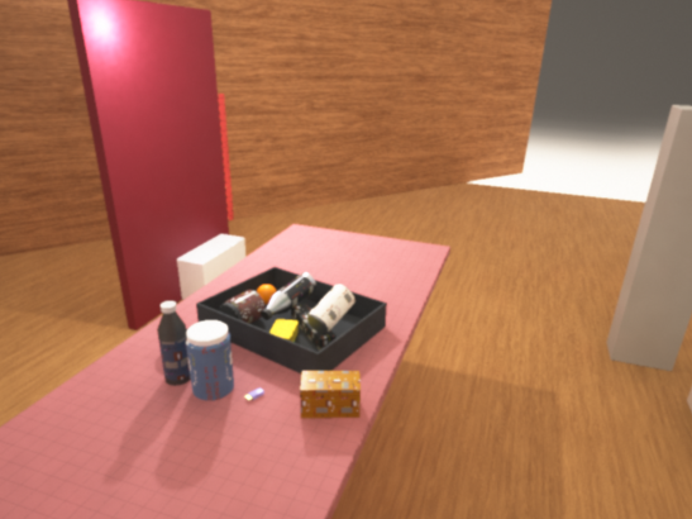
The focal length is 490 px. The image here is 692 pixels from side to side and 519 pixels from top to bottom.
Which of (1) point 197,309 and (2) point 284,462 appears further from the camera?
(1) point 197,309

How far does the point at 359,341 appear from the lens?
124.2cm

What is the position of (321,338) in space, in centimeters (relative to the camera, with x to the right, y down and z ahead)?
(-5.9, 19.5, 121.8)

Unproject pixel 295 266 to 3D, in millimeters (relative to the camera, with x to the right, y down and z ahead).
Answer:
(-174, 25, 1714)

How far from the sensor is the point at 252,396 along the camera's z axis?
105.5cm

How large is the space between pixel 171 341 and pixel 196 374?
3.68 inches

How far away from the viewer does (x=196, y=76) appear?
2.625 metres

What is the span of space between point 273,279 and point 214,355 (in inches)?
21.20

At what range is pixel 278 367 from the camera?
1.169 metres

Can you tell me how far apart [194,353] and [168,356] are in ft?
0.323

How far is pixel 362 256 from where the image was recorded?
1810 millimetres

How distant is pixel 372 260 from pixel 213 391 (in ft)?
2.857

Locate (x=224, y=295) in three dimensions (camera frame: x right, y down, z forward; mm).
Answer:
(-333, 100, 1371)

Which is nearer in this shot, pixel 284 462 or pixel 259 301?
pixel 284 462

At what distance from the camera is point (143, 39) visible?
224.8cm

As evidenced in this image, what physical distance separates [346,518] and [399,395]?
0.628m

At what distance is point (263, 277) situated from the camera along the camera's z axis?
4.887 ft

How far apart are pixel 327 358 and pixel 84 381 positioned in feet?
1.765

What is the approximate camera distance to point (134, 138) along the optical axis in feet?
7.485

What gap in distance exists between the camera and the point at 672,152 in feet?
6.261
